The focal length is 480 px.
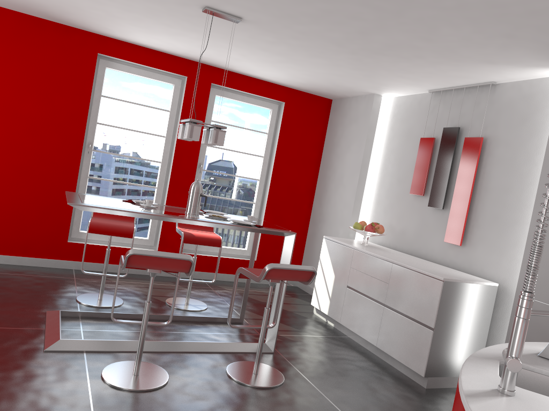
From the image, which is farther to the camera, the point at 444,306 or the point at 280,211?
the point at 280,211

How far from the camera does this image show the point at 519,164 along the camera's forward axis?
3956 millimetres

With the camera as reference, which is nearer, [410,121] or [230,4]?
[230,4]

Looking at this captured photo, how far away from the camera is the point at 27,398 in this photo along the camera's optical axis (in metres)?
2.54

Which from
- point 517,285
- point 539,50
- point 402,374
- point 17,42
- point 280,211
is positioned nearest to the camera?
point 539,50

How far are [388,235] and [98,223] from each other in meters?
3.05

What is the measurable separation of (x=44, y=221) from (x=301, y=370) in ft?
10.8

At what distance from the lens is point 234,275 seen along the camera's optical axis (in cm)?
613

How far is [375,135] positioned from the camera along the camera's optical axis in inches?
229

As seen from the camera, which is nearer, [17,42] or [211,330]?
[211,330]

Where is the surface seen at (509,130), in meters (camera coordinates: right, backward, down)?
(2.02, -4.09, -0.65)

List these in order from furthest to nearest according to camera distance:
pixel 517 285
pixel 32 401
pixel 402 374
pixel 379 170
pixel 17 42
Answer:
pixel 379 170, pixel 17 42, pixel 402 374, pixel 517 285, pixel 32 401

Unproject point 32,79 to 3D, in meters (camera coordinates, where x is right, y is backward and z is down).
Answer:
(-2.51, -4.94, -1.31)

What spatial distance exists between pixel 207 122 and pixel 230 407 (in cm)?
381

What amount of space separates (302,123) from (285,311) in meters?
2.52

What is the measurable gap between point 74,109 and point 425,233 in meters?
3.94

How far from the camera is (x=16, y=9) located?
15.5 feet

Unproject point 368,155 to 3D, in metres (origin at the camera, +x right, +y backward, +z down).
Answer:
(1.12, -5.65, -0.60)

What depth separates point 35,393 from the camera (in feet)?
8.54

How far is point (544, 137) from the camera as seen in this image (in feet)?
12.4

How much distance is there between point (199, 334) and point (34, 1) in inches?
132

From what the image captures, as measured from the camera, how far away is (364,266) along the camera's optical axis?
4.53 metres

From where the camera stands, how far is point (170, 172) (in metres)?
5.69
